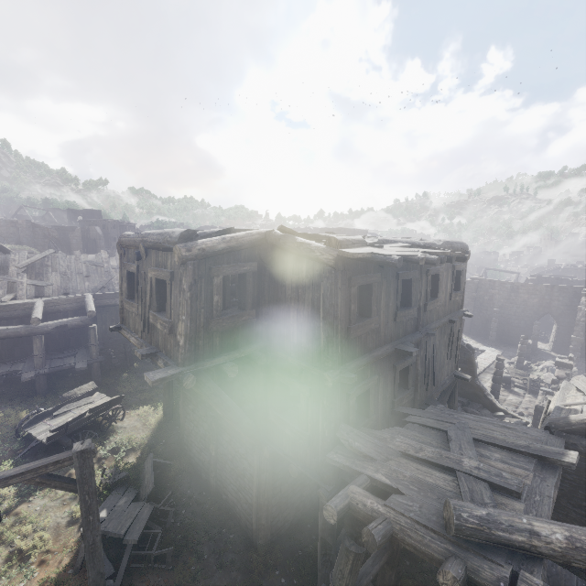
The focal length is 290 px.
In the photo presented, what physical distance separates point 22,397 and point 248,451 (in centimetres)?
1292

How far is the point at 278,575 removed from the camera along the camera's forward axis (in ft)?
26.6

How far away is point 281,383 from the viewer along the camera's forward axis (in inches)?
305

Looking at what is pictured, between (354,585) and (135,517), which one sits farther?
(135,517)

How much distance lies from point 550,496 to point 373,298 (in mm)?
4723

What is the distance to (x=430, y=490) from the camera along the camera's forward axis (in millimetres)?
5113

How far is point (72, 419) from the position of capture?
11297 millimetres

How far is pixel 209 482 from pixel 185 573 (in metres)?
2.93

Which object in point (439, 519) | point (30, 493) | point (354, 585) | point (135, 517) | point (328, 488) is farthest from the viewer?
point (30, 493)

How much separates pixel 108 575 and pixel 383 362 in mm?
8949

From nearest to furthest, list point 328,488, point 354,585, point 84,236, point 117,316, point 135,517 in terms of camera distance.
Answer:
point 354,585
point 328,488
point 135,517
point 117,316
point 84,236

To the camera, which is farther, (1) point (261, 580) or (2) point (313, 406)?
(1) point (261, 580)

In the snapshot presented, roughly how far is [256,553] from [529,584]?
7555 mm

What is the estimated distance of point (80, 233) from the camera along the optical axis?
42.7m

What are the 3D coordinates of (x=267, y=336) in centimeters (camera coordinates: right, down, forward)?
(-68, 117, 791)

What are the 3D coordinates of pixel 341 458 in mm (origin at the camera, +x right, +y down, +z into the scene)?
(1043, 3519, 6238)

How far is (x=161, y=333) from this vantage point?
732cm

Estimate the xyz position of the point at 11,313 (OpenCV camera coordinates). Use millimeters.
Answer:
(-14917, 1091, 15523)

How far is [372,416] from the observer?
7.94 m

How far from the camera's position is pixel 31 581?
7301 millimetres

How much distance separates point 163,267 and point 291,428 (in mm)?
5108

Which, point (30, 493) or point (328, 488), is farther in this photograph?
point (30, 493)

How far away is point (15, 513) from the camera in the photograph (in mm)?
8914
